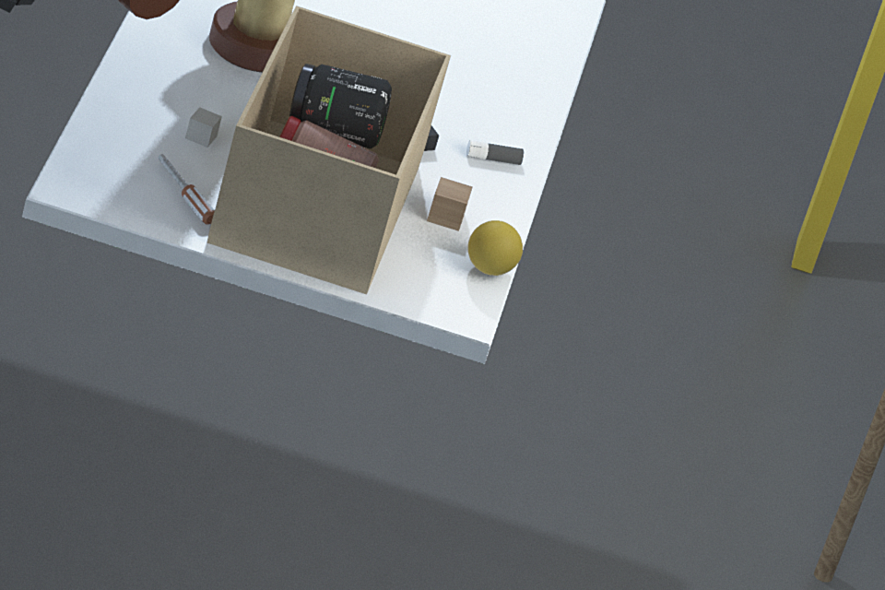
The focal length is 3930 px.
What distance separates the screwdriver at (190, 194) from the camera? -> Approximately 15 feet.
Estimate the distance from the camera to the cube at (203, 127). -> The camera is 16 feet from the cube at (203, 127).
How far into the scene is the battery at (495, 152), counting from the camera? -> I'd estimate 16 feet.
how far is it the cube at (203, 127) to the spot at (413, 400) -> Close to 3 feet.
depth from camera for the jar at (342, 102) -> I'd estimate 15 feet.
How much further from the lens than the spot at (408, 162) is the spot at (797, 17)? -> Roughly 7 feet farther from the camera.
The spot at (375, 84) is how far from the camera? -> Its depth is about 15 feet.
